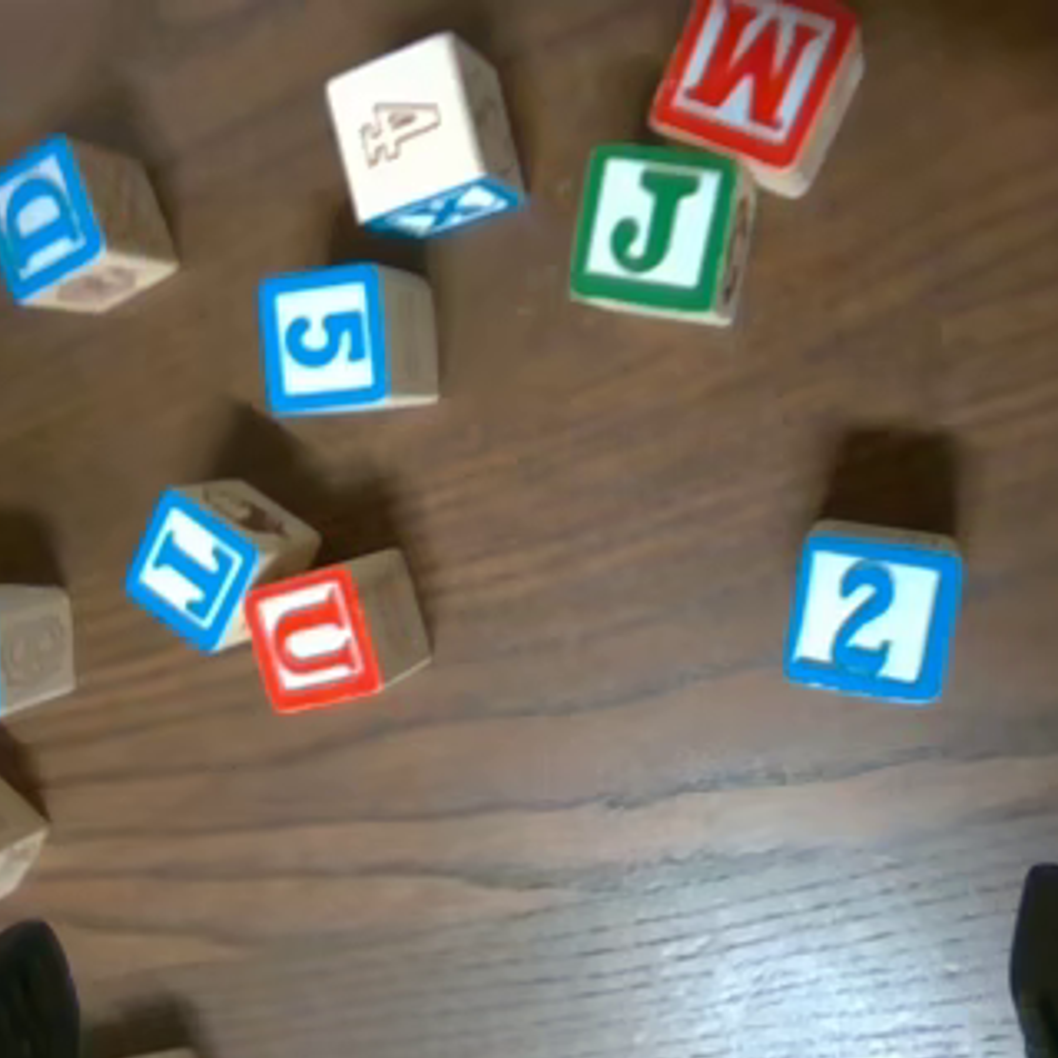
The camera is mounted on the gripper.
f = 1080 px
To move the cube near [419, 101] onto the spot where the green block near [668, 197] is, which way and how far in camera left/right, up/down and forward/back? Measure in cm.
Right by 4.9 cm, then down by 2.5 cm, then back by 1.3 cm.

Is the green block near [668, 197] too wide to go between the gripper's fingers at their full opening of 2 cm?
Yes.

